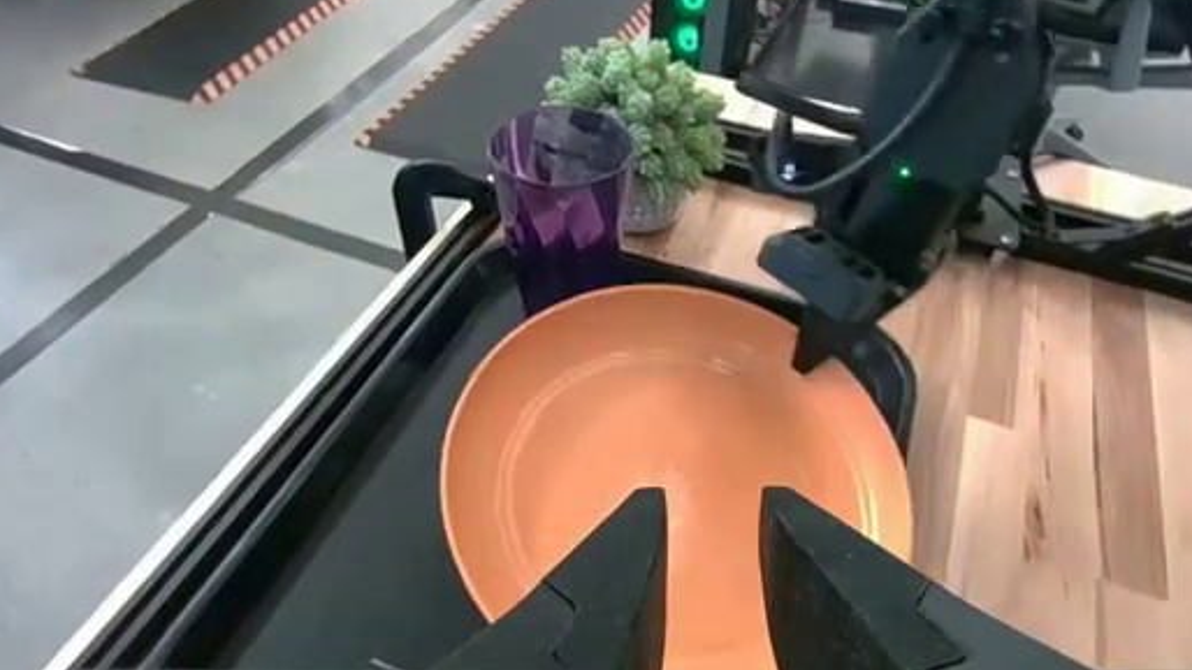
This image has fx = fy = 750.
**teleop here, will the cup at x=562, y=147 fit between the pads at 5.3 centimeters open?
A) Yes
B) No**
B

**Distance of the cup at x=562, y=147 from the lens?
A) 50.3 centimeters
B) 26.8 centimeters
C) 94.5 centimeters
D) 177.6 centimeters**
A

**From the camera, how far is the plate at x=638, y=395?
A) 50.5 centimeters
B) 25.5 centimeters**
A

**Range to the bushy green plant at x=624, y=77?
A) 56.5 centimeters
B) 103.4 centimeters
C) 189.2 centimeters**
A

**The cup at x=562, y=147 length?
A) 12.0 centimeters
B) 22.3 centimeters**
A

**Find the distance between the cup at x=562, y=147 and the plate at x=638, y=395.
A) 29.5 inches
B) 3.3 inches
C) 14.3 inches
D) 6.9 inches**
D

